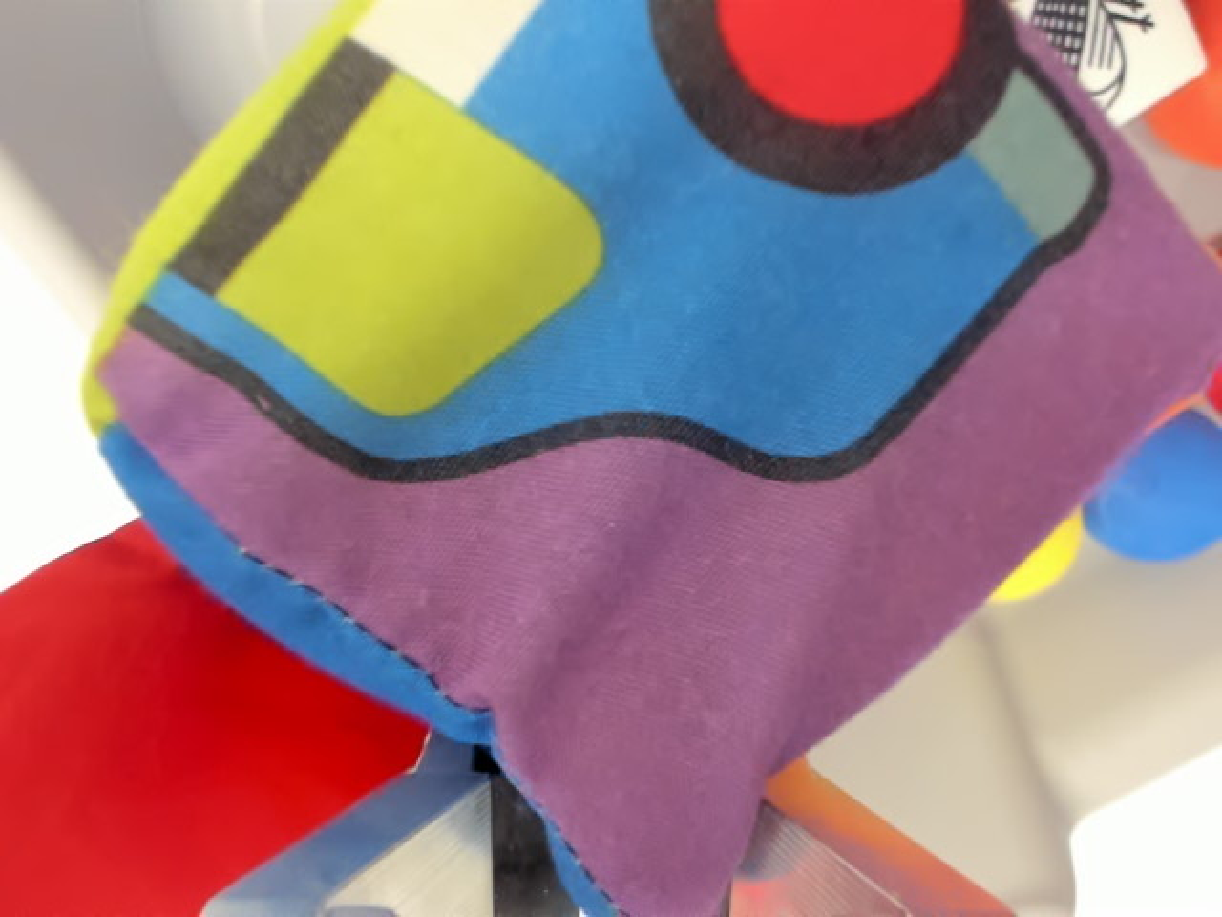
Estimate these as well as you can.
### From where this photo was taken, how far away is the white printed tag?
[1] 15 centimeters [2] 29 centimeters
2

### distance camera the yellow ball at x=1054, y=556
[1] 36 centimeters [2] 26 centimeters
1

